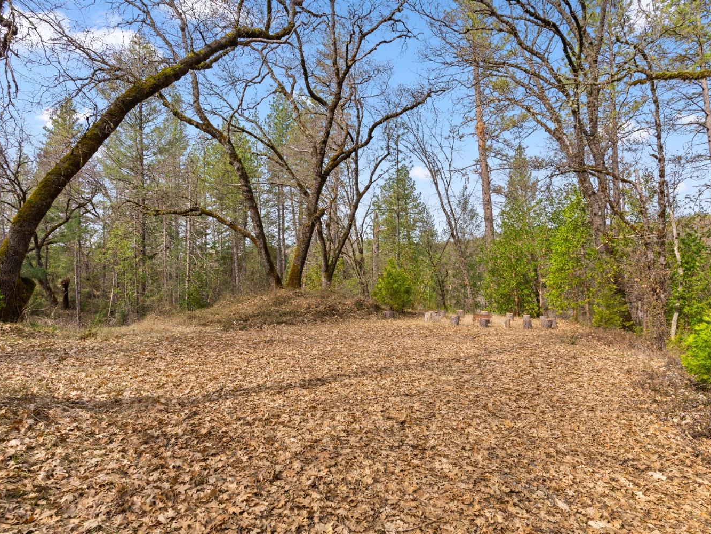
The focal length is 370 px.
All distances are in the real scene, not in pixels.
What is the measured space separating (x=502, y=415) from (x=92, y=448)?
3910 millimetres

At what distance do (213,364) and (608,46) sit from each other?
9.77 m

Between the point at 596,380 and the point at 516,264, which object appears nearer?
the point at 596,380

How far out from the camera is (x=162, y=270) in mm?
18277

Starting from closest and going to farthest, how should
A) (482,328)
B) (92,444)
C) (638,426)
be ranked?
(92,444)
(638,426)
(482,328)

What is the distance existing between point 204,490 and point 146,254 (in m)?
16.9

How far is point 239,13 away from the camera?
329 inches

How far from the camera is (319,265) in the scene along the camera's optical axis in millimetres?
20370

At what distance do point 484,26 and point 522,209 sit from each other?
6.33 metres

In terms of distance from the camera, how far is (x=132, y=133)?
17590 millimetres

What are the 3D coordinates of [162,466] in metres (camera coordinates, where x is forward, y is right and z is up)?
(2.88, -1.46, -1.52)

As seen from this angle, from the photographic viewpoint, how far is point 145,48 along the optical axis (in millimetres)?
6930

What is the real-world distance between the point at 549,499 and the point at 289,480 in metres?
1.95

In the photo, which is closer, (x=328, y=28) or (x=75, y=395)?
(x=75, y=395)

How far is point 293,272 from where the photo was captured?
12.9 m

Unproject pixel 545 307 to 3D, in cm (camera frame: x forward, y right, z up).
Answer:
(1161, 603, -129)

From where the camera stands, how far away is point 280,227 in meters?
26.2

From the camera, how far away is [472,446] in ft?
11.4

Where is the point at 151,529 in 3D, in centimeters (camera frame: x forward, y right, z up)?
(225, -120, -156)

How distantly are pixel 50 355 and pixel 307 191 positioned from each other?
9385mm

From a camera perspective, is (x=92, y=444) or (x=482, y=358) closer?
(x=92, y=444)

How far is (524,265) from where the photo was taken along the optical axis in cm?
1189

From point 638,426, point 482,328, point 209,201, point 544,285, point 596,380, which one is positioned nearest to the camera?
point 638,426
